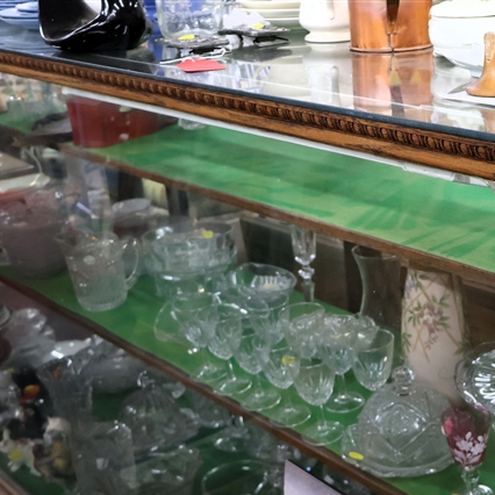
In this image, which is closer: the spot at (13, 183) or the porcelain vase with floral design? The porcelain vase with floral design
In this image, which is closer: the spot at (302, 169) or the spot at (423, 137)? The spot at (423, 137)
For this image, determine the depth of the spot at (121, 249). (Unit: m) 3.00 m
